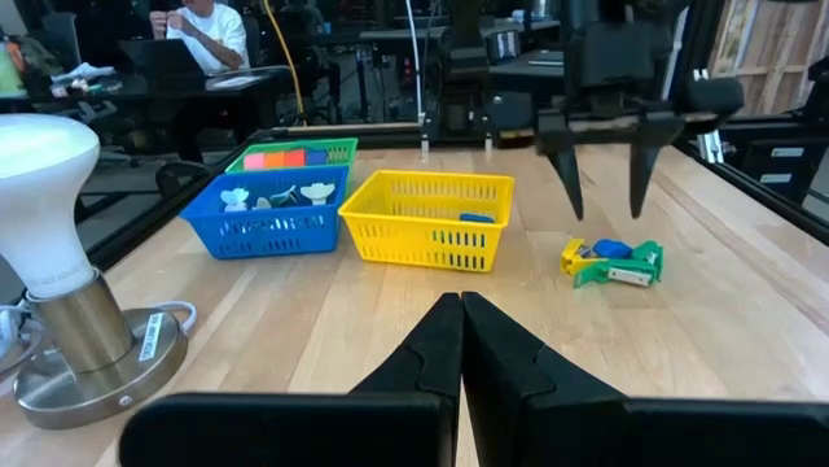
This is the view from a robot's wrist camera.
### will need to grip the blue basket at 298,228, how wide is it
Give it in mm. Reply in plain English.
The blue basket at 298,228 measures 143 millimetres across.

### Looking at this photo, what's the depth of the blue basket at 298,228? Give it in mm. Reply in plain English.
The depth at the blue basket at 298,228 is 408 millimetres.

